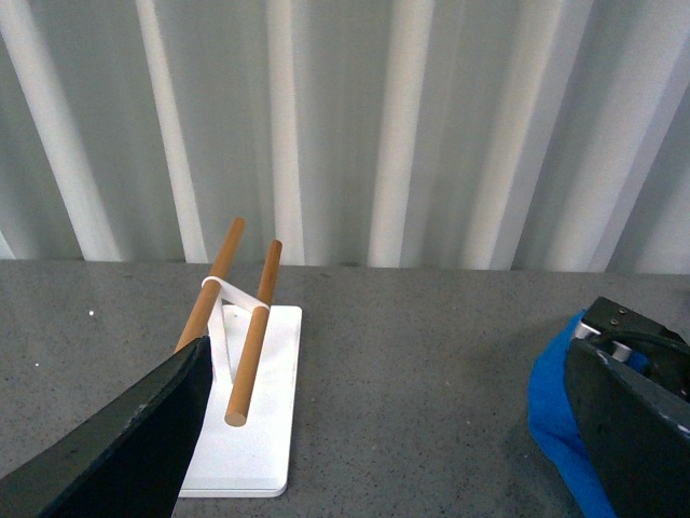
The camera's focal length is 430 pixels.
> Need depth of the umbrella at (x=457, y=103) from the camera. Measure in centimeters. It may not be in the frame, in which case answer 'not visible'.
not visible
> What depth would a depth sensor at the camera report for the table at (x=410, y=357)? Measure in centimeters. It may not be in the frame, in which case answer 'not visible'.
51.4
